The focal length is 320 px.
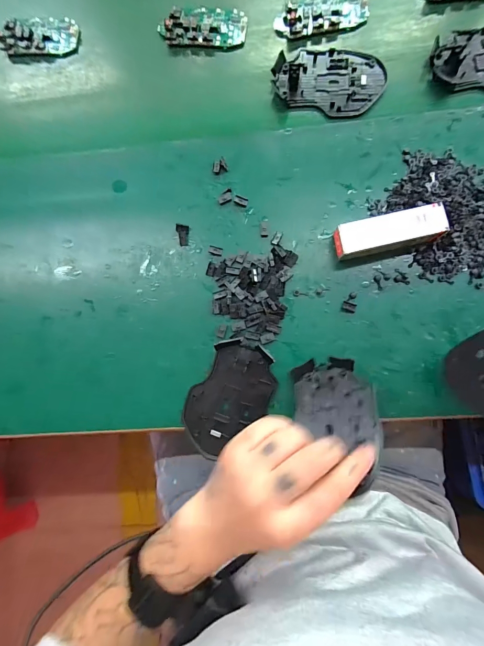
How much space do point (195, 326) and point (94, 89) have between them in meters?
0.301

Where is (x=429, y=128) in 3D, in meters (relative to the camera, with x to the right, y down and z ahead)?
(0.187, -0.194, 0.323)

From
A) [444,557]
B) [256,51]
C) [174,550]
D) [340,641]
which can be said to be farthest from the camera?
[256,51]

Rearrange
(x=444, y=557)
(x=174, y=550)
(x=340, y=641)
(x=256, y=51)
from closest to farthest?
(x=340, y=641)
(x=174, y=550)
(x=444, y=557)
(x=256, y=51)

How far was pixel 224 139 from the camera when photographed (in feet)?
1.127

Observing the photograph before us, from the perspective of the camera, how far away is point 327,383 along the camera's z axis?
0.950 ft

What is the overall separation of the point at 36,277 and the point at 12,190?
0.099 meters

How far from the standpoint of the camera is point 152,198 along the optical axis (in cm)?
34.0

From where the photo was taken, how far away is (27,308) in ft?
1.113

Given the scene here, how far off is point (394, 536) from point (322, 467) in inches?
7.26

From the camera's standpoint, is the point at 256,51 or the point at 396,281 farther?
the point at 256,51

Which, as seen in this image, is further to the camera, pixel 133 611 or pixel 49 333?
pixel 49 333

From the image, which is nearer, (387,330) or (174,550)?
(174,550)

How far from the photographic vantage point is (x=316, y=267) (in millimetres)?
322

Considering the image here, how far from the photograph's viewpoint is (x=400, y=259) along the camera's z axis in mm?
316

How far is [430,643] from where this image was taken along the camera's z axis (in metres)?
0.196

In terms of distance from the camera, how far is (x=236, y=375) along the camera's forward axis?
12.34 inches

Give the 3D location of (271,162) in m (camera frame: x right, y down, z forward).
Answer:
(0.030, -0.165, 0.332)

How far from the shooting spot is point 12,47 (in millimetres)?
373

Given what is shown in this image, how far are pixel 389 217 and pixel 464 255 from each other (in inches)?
3.32

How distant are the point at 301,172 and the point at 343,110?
0.277 ft

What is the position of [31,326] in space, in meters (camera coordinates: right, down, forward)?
(-0.218, 0.004, 0.336)

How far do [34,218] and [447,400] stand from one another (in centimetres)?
45.1
